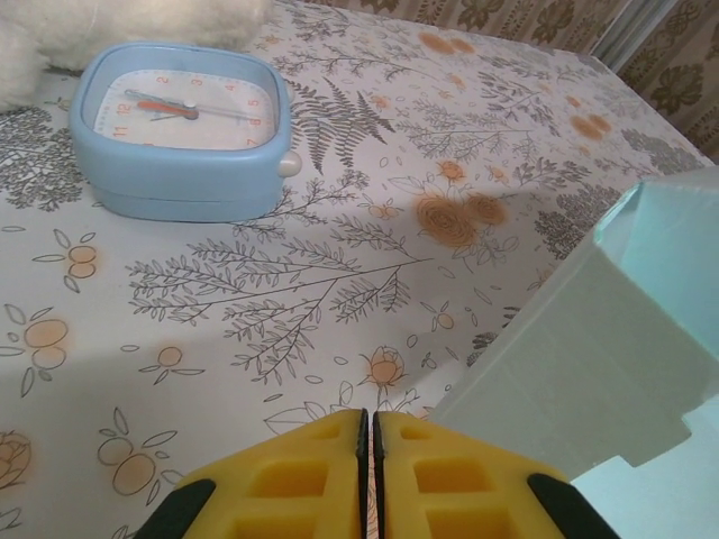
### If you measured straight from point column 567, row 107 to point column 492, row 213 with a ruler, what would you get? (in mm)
265 mm

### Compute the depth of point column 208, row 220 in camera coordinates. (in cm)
20 cm

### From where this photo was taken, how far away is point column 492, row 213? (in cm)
30 cm

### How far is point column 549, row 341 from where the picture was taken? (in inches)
4 in

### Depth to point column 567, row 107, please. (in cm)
48 cm

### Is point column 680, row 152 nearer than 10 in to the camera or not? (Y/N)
N

